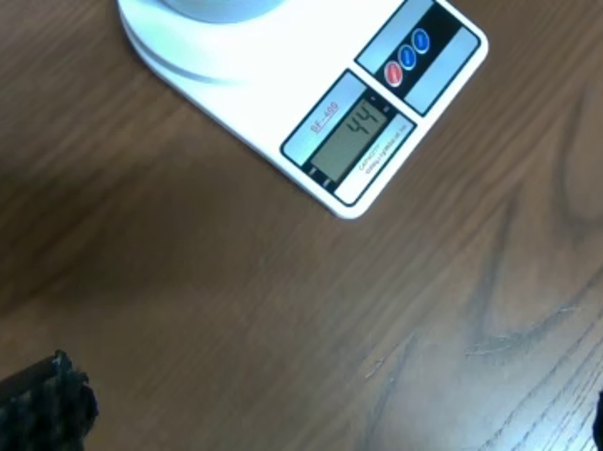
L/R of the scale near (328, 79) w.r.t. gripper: left
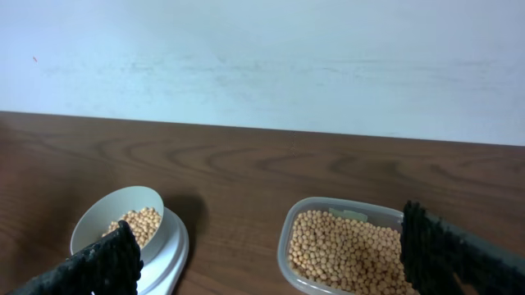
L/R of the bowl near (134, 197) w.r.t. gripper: left
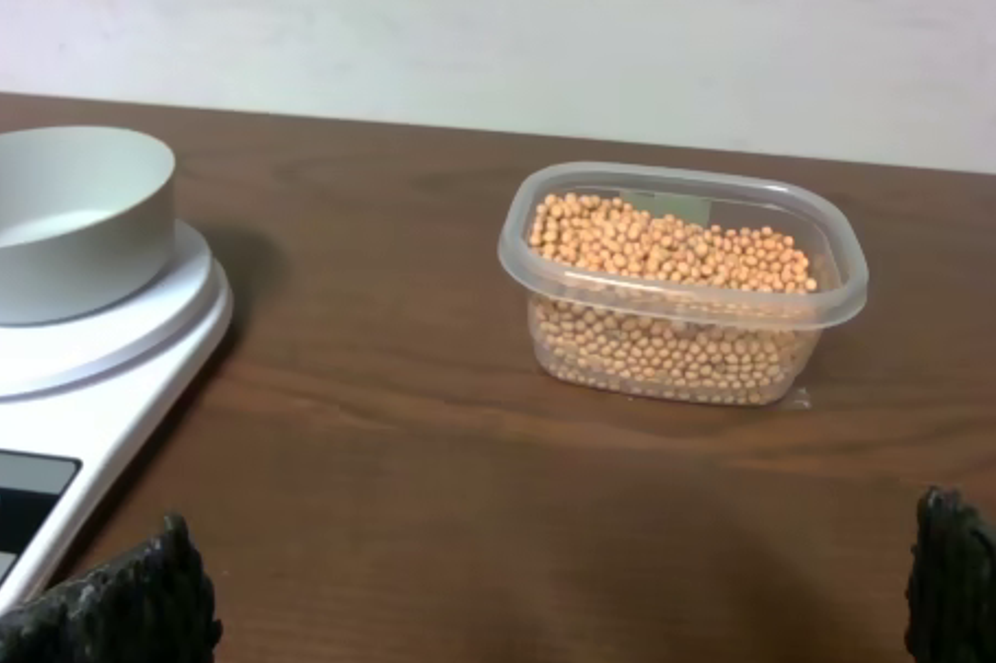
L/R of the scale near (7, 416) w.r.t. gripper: left
